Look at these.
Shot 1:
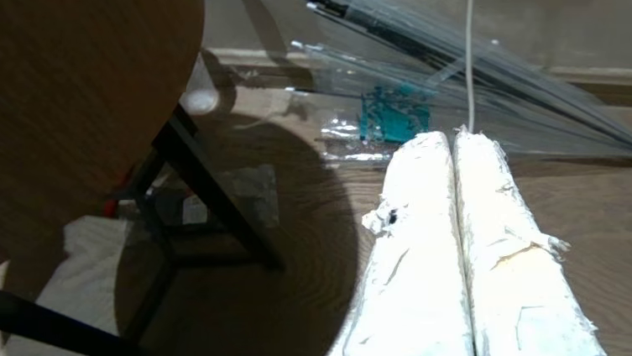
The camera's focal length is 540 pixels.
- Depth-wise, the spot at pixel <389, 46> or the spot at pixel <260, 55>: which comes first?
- the spot at pixel <389, 46>
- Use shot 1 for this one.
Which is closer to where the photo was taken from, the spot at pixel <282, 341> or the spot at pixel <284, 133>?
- the spot at pixel <282, 341>
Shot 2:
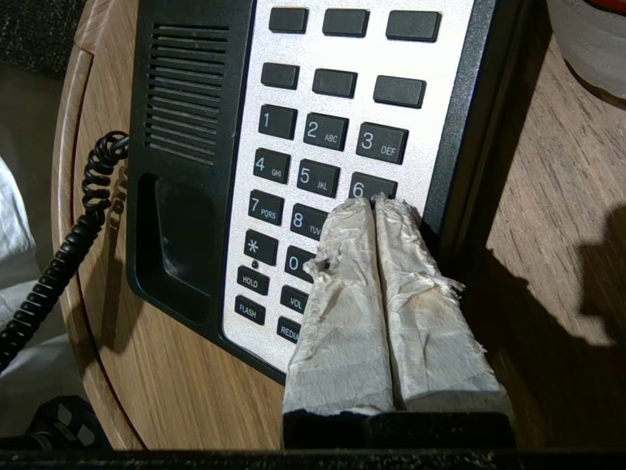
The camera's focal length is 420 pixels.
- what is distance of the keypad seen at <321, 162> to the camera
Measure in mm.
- 131 millimetres
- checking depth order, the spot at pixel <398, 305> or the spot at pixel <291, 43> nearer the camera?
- the spot at pixel <398, 305>
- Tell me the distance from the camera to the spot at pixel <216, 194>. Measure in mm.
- 158 millimetres
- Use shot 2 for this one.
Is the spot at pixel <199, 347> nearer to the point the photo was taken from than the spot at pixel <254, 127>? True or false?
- false
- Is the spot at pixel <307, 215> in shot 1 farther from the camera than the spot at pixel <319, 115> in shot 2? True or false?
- true
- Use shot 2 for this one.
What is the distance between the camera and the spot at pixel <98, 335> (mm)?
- 286 millimetres
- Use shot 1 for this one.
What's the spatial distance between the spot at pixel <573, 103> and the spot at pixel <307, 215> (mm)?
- 413 millimetres
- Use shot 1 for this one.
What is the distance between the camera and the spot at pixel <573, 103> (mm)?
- 716 millimetres
